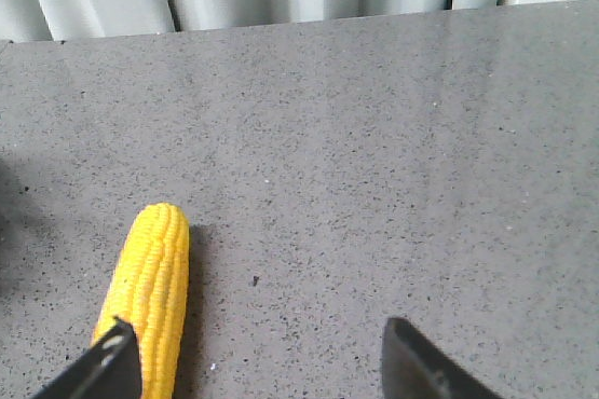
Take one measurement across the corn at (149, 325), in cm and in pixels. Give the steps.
Actual span ≈ 4.9 cm
Endpoints: (99, 317), (183, 331)
Span in the image = √((183 − 99)² + (331 − 317)²) = 85 px
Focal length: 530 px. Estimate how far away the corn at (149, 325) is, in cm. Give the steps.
Distance = focal length × actual span ÷ span in the image = 530 × 4.9 ÷ 85 = 30.6 cm
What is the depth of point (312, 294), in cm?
34.5
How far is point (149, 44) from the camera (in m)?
0.598
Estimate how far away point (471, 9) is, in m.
0.560
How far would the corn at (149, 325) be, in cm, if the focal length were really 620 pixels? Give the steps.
Distance = focal length × actual span ÷ span in the image = 620 × 4.9 ÷ 85 = 35.7 cm
